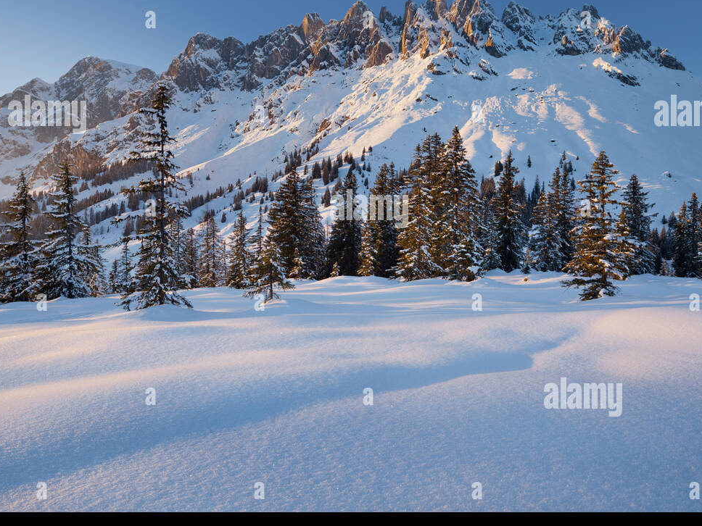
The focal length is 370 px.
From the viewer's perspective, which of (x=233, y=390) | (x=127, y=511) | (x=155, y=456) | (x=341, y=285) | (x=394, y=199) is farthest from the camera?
(x=394, y=199)

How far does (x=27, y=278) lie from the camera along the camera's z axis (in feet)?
93.3

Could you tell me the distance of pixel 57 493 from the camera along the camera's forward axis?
3091mm

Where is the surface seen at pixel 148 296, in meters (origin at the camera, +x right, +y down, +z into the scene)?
(-8.17, 1.32, 15.67)

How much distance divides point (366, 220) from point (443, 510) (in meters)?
36.9

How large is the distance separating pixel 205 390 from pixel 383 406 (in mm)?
2384

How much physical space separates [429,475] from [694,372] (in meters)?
4.65

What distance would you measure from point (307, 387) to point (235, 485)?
2037mm

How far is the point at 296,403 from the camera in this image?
15.3 ft

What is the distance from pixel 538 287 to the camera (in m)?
24.3

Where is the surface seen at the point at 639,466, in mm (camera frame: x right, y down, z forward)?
(2599, 1817, 3317)

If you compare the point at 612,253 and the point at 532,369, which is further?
the point at 612,253

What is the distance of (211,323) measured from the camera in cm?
958

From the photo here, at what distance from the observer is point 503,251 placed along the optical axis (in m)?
41.5

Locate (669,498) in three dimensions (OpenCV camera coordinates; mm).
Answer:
(2566, 1893, 2980)

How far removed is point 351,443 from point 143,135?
50.5ft

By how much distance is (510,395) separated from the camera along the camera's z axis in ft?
15.7

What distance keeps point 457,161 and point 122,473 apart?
2942 cm

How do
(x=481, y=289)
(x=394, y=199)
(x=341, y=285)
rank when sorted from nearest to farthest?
1. (x=481, y=289)
2. (x=341, y=285)
3. (x=394, y=199)

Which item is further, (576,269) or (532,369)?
(576,269)

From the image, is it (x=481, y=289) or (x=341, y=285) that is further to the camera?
(x=341, y=285)

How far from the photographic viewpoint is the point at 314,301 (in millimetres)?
16548

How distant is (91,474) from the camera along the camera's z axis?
11.0 feet
